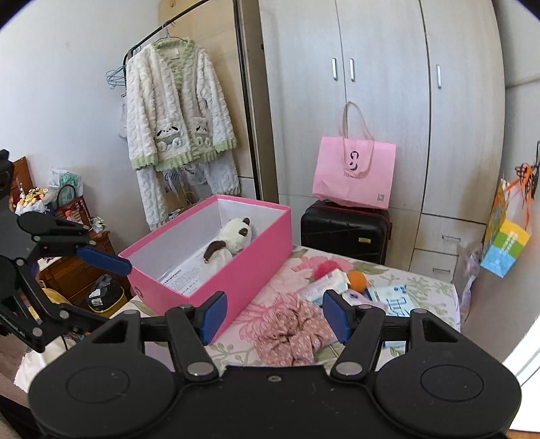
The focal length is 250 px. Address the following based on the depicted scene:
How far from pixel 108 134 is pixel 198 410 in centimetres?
174.2

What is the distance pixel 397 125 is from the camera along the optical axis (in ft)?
2.736

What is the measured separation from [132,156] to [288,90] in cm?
73.4

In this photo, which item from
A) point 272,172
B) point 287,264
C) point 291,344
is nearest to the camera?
point 291,344

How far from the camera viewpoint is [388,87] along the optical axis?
770 mm

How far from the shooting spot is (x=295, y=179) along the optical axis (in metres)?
1.172

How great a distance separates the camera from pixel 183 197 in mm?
1684

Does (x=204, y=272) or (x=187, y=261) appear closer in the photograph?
(x=204, y=272)

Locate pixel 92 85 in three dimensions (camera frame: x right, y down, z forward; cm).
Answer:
(-112.0, -95.1, 102.6)

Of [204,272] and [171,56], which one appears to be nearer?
[204,272]

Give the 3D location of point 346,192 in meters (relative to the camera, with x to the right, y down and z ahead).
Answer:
(0.279, -0.179, 0.931)

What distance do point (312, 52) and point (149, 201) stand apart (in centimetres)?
99.3

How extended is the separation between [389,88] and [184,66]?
0.918 metres

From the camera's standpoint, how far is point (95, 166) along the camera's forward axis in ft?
4.081

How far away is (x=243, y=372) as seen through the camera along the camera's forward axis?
56 mm

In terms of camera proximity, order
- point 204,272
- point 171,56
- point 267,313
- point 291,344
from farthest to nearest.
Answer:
1. point 171,56
2. point 204,272
3. point 267,313
4. point 291,344

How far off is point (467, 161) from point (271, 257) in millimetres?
902

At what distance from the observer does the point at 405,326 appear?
0.263 ft

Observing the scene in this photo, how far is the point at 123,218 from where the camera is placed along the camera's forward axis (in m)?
1.497

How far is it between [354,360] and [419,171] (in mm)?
1051

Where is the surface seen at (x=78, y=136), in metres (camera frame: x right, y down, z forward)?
(-1.181, -0.622, 1.081)

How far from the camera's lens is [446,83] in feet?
2.116
